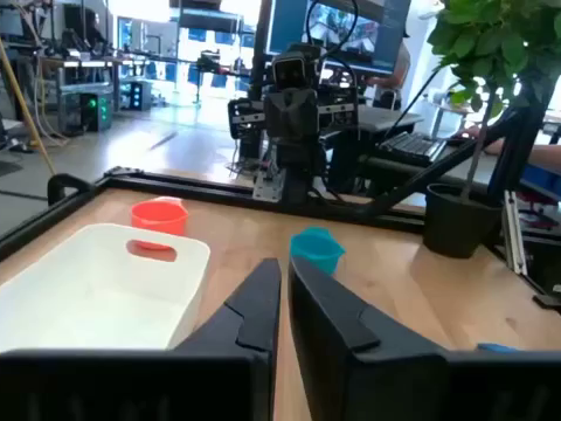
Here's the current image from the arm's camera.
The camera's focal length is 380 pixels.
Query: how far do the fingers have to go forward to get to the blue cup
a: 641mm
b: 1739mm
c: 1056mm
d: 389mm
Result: d
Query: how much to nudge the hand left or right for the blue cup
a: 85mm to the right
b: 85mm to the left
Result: a
